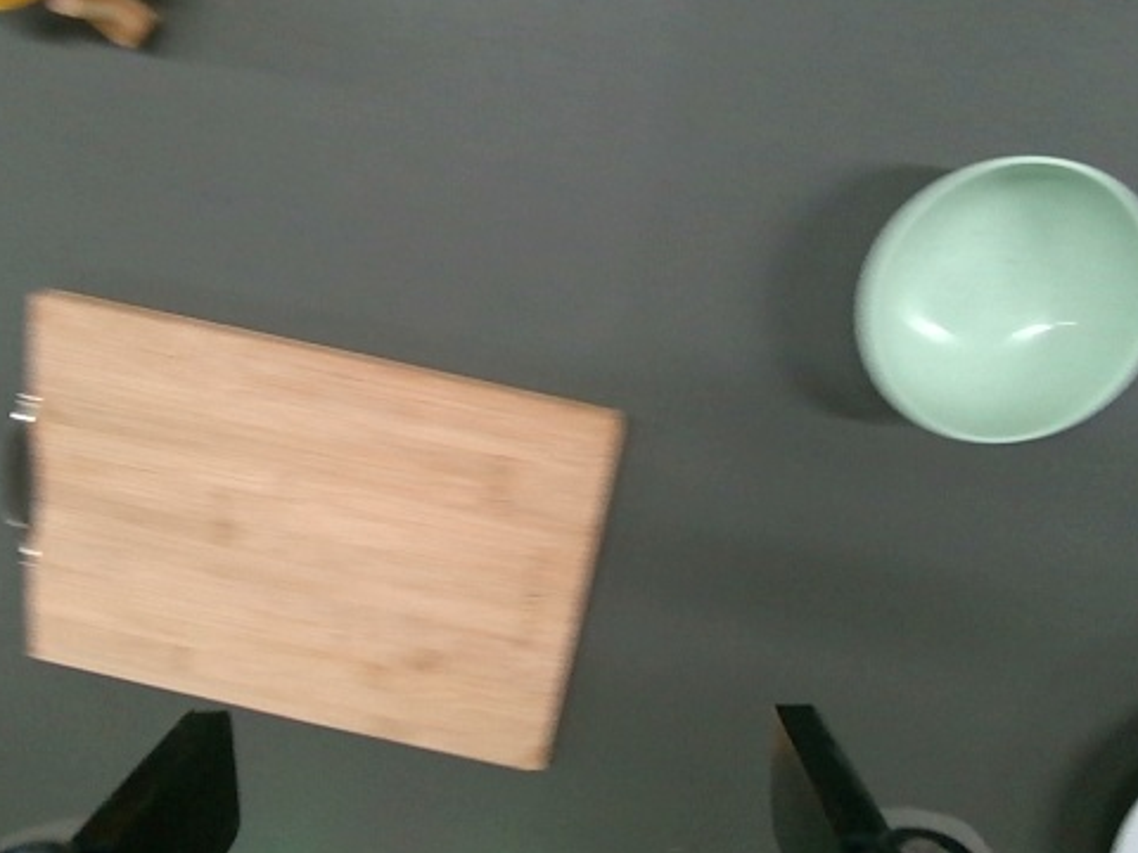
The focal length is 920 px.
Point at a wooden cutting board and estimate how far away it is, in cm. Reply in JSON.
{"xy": [311, 534], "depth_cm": 53.2}
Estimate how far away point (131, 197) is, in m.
0.495
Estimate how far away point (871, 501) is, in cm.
51.2
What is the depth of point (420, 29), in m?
0.457
